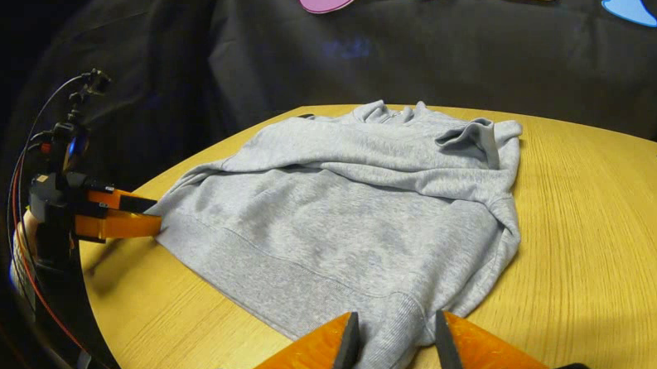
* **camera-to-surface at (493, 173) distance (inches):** 9.2
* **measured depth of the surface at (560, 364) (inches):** 2.9
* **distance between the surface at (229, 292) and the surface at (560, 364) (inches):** 10.0
